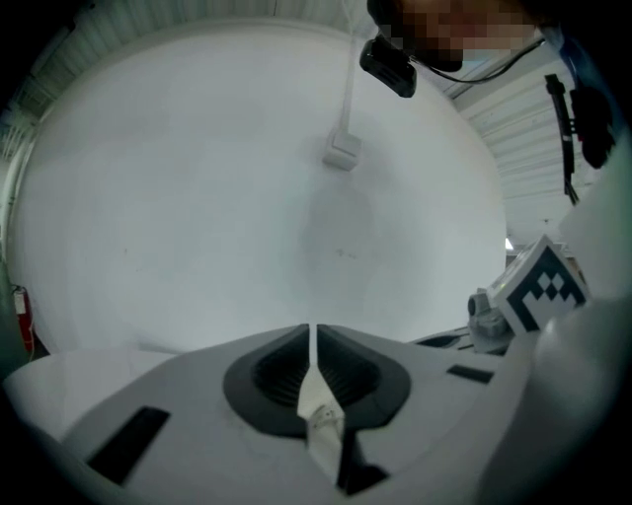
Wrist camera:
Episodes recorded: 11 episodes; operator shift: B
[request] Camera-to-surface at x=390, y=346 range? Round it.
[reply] Its depth is about 0.07 m.
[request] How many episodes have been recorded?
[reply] 11 episodes have been recorded.
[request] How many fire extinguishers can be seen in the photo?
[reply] There is one fire extinguisher in the photo.
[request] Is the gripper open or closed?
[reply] Nearly closed
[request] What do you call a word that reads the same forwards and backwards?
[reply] A word that reads the same forwards and backwards is called a palindrome.
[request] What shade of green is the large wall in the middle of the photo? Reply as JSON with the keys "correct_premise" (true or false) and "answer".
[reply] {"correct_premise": false, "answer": "The large wall is not green; it is white or pale grey."}
